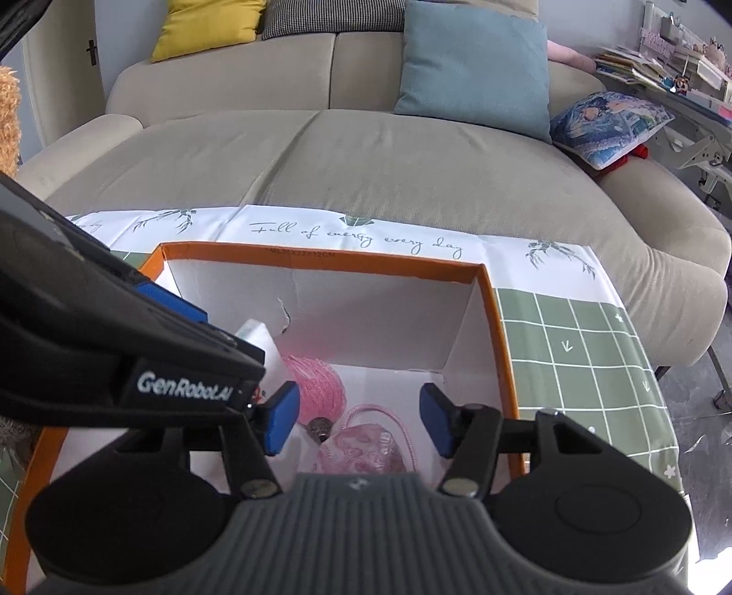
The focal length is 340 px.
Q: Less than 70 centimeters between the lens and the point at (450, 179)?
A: Yes.
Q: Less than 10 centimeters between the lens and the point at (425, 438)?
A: No.
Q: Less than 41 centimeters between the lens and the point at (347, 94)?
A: No.
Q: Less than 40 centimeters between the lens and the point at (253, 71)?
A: No.
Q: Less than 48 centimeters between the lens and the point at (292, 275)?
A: Yes.
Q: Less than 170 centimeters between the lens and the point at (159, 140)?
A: Yes.
